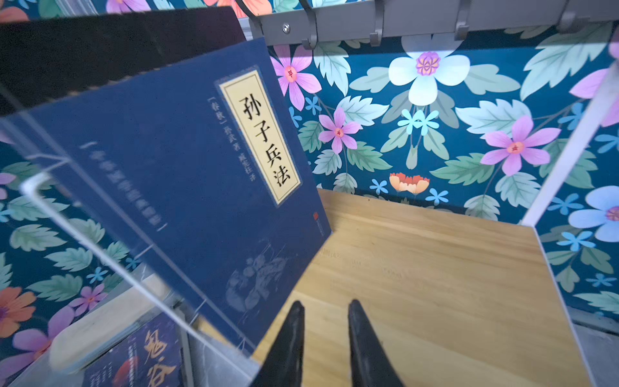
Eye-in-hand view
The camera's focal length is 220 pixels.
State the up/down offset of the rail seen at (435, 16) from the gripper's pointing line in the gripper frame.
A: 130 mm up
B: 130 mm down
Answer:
A
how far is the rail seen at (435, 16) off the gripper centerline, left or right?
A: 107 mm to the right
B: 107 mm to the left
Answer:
A
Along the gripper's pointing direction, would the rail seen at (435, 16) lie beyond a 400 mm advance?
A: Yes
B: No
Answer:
B
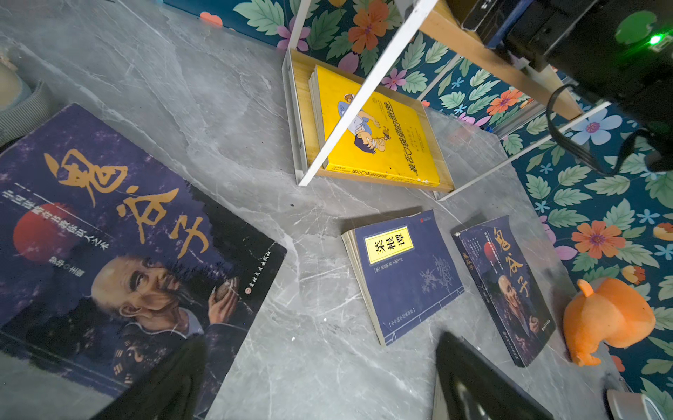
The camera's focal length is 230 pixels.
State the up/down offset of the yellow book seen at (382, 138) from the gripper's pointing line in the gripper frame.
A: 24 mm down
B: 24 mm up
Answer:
B
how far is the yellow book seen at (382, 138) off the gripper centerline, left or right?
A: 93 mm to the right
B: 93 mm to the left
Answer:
A
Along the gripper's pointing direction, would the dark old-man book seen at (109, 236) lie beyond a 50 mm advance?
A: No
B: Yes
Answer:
B
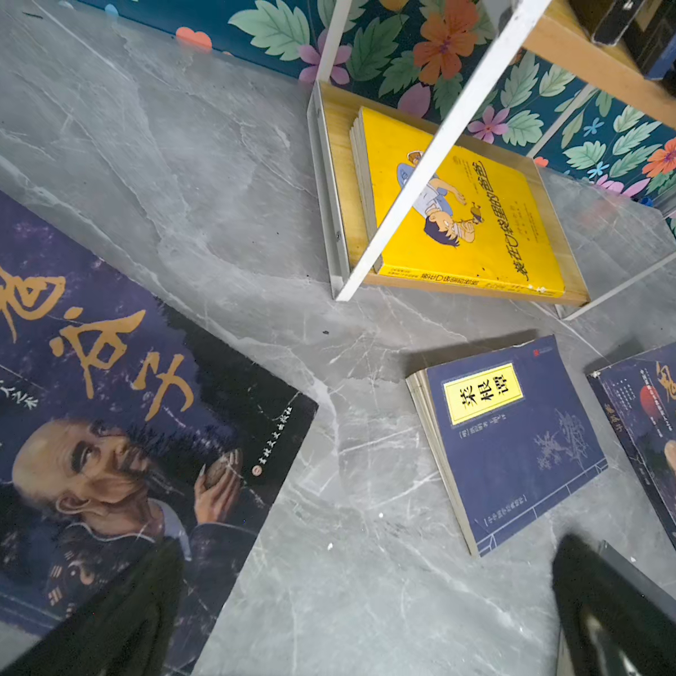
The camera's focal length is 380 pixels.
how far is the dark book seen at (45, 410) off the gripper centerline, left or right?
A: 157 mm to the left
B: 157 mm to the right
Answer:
A
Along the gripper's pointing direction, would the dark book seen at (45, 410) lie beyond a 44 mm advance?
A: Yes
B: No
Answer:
A
